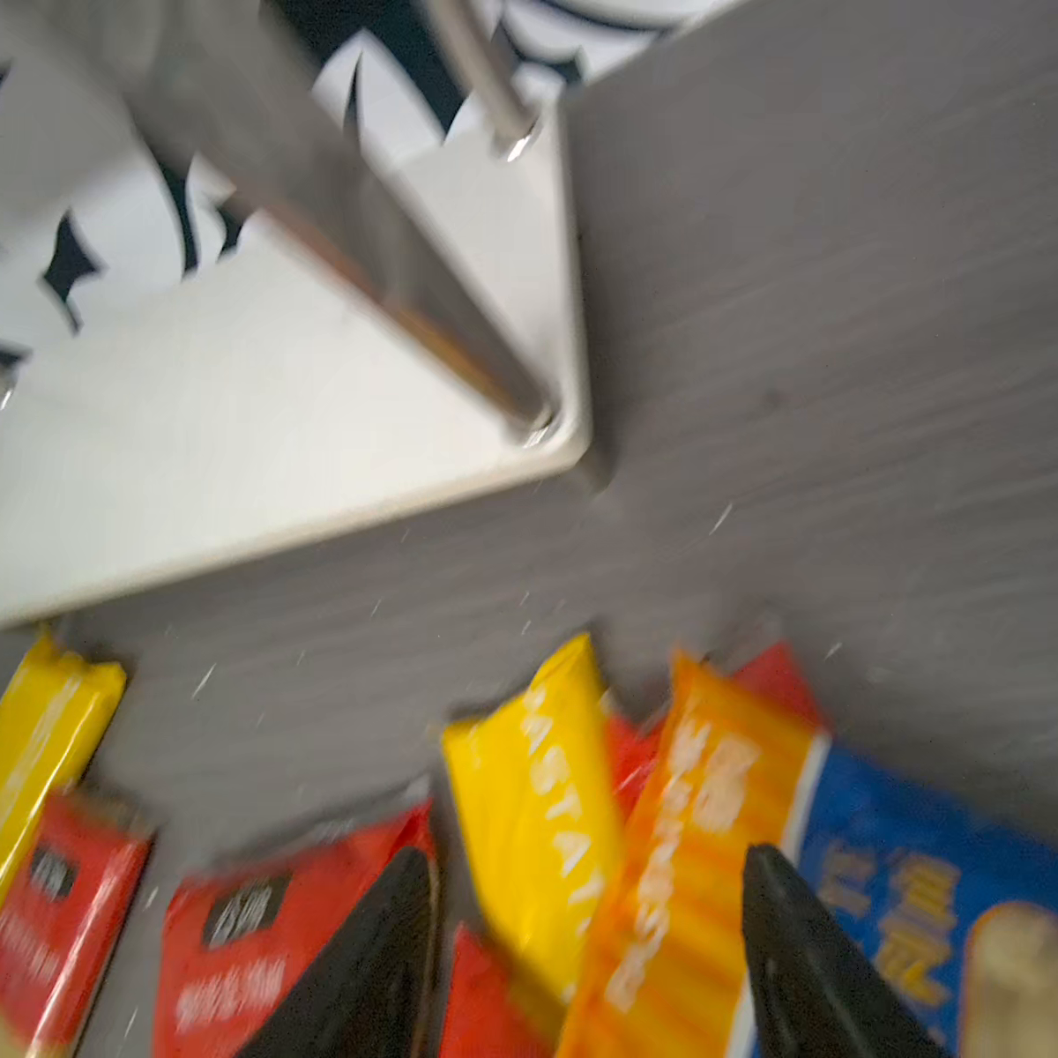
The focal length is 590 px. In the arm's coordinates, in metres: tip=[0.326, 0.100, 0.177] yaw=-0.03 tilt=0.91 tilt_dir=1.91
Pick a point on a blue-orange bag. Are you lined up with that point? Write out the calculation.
Blue-orange bag: at (695, 870)
Spot straight below the gripper: (770, 817)
Gap right in the image ≈ -0.014 m
Gap up in the image ≈ -0.012 m
Image right, in the arm's axes = (cos(yaw), sin(yaw)) = (cos(-0.03), sin(-0.03)) = (1.000, -0.030)
Image up, in the arm's axes = (-sin(yaw), cos(yaw)) = (0.030, 1.000)
Move = gap right * image right + gap up * image up = -0.014 * (1.000, -0.030) + (-0.012) * (0.030, 1.000) = (-0.014, -0.012) m
New position = tip + move = (0.326, 0.100) + (-0.014, -0.012) = (0.312, 0.088) m
Length of the move = sqrt((-0.014)^2 + (-0.012)^2) = 0.018 m
Lined up (within 0.02 m)? 0.018 < 0.02, so yes
